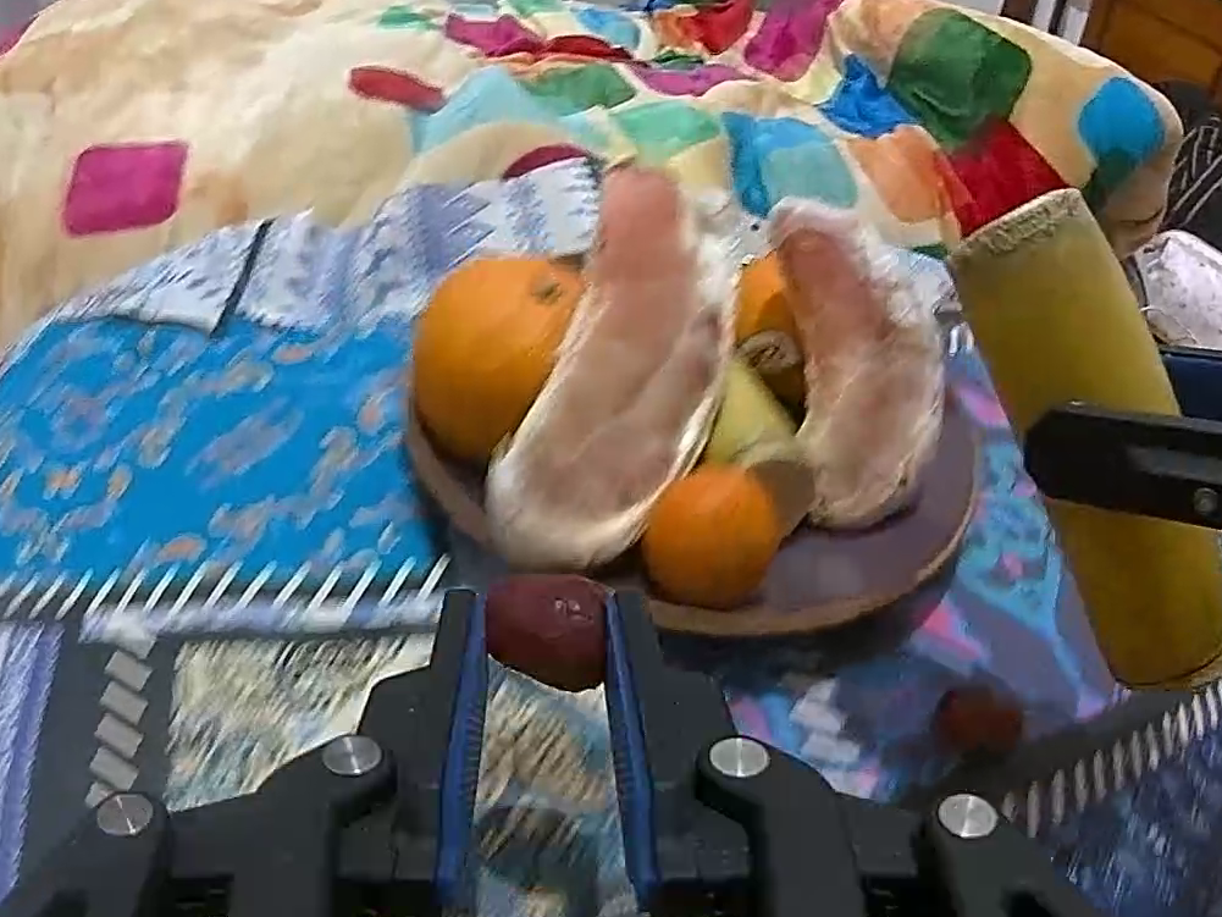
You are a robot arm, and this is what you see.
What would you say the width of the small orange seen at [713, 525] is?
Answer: approximately 32 mm
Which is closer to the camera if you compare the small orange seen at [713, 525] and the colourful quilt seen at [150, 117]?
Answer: the small orange
